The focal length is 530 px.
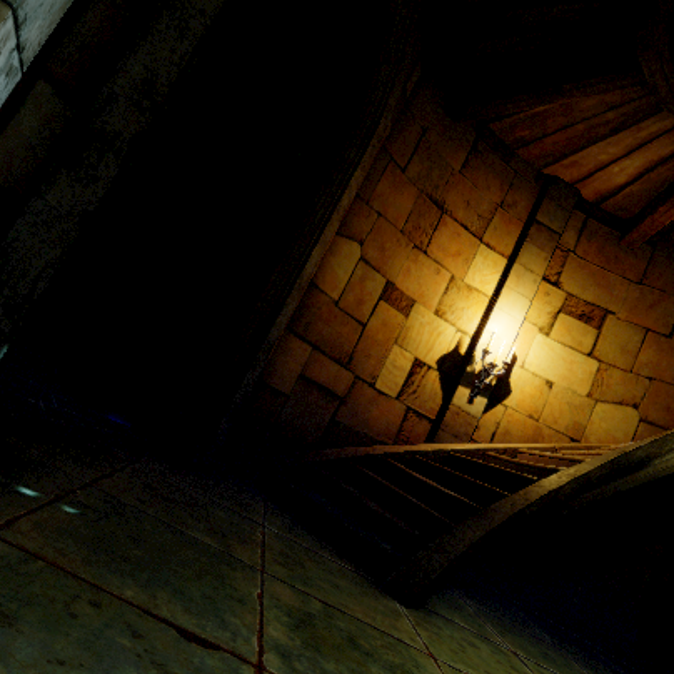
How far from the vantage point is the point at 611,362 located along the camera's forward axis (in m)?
7.67

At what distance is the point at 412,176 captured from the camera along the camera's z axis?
688cm

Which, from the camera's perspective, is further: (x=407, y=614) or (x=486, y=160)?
(x=486, y=160)

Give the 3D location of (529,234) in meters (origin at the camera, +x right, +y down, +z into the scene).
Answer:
(2.78, -1.49, 7.69)

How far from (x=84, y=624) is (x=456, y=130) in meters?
7.07

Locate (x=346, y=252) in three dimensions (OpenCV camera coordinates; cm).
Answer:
(11, -103, 640)

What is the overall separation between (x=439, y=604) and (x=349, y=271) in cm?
368

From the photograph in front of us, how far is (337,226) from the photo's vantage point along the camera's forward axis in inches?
235

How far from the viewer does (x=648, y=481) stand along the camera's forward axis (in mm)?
5028

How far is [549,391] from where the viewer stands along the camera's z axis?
7.63 m

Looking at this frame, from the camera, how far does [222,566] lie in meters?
2.88

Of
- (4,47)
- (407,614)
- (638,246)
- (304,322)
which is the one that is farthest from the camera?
(638,246)

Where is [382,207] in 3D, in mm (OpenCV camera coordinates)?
(579, -1632, 6649)

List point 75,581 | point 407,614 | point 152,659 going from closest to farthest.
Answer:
point 152,659 → point 75,581 → point 407,614

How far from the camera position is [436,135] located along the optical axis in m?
7.01

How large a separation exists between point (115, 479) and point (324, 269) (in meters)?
3.52

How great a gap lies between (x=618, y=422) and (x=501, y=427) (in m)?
1.59

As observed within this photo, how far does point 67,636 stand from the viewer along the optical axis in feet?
5.29

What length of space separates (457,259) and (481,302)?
71 centimetres

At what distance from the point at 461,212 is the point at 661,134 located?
2.46m

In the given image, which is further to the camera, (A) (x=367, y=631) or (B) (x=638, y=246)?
(B) (x=638, y=246)

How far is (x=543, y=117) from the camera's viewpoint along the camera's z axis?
688 centimetres

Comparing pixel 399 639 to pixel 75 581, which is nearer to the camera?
pixel 75 581
